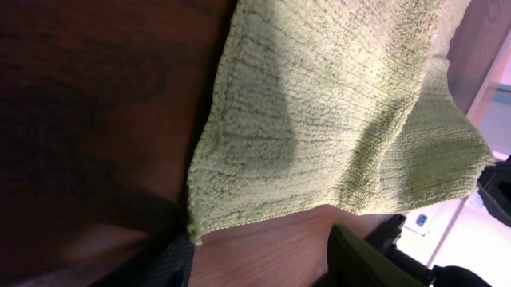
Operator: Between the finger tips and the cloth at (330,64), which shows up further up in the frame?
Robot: the cloth at (330,64)
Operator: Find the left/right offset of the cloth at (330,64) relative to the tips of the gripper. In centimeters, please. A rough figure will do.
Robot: right 4
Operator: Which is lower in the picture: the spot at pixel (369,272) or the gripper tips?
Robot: the spot at pixel (369,272)
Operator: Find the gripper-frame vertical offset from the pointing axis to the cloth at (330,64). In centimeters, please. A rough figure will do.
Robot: up 5
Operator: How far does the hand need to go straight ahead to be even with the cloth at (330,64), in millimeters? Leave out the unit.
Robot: 54
